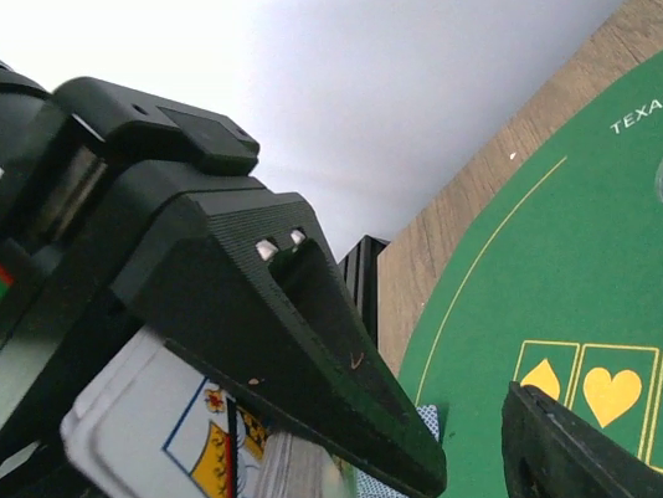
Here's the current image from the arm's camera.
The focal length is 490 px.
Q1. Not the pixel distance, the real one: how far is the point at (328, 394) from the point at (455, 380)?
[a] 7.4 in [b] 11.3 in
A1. [b] 11.3 in

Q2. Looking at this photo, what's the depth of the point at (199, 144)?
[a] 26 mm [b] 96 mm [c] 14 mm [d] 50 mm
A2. [b] 96 mm

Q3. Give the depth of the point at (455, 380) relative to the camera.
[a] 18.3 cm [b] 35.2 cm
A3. [b] 35.2 cm

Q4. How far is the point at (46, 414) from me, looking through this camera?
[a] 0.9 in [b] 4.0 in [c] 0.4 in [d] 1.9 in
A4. [b] 4.0 in

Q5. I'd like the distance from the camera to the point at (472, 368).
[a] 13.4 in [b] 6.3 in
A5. [a] 13.4 in

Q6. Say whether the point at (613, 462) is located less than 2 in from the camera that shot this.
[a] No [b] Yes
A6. [a] No

